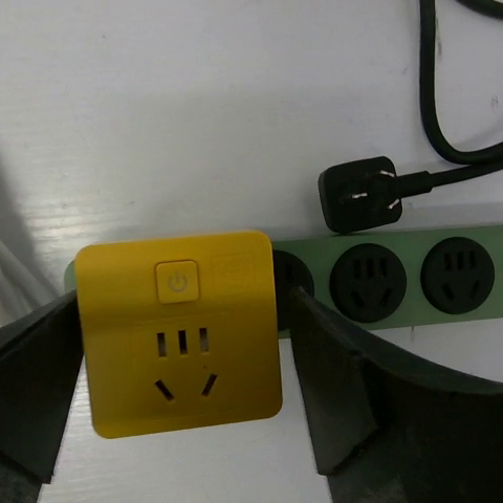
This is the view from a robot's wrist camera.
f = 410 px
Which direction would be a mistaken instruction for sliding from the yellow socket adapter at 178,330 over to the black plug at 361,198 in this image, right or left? left
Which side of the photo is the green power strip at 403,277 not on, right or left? left
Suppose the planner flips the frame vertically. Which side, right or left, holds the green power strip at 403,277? right
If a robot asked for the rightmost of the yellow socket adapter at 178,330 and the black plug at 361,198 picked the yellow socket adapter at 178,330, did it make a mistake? yes
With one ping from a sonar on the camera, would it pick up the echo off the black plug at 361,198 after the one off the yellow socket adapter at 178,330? yes
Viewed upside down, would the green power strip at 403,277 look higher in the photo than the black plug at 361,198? yes
